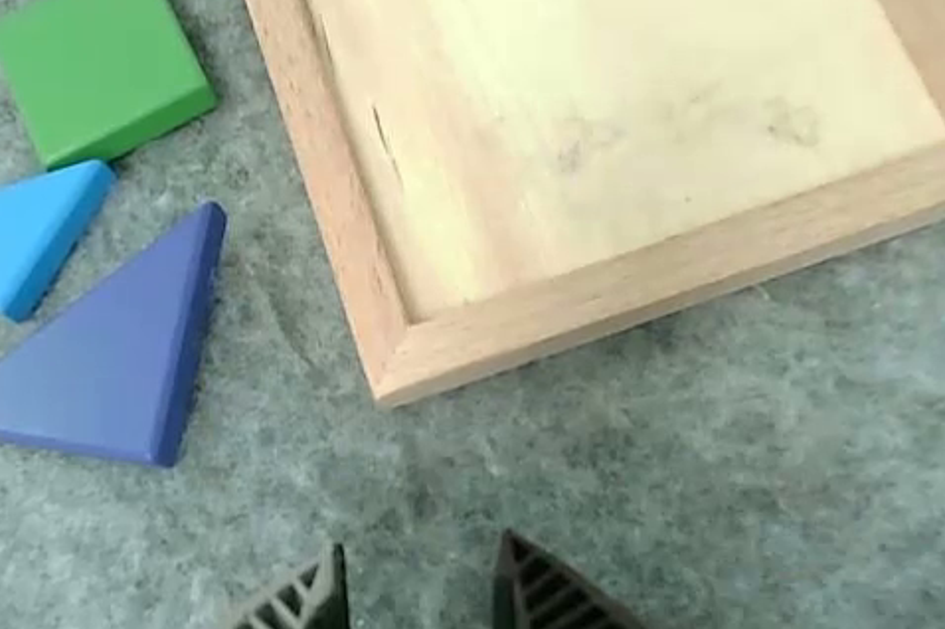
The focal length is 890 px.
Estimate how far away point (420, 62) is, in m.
0.154
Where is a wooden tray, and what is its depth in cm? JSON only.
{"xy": [554, 155], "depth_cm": 14.7}
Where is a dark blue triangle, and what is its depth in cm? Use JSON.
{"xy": [97, 386], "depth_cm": 15.0}
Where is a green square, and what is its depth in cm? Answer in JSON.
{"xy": [101, 70], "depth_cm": 15.8}
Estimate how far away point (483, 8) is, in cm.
15.4
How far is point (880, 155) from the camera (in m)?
0.140
